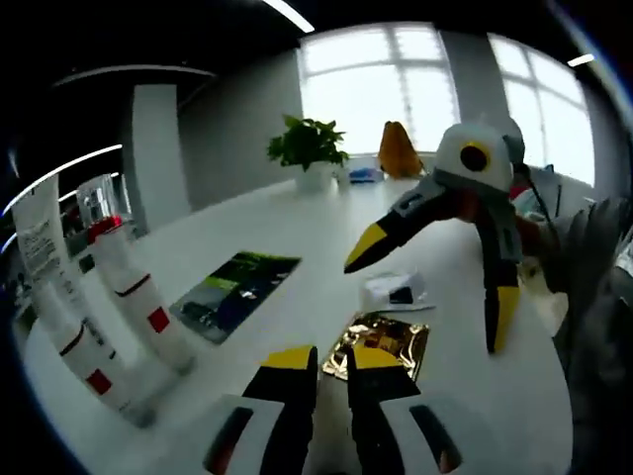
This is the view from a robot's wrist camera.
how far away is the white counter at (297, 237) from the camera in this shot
0.359 metres
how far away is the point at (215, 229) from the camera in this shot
0.514 metres
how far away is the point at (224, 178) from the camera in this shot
2.739 metres
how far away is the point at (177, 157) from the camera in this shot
2.095 metres
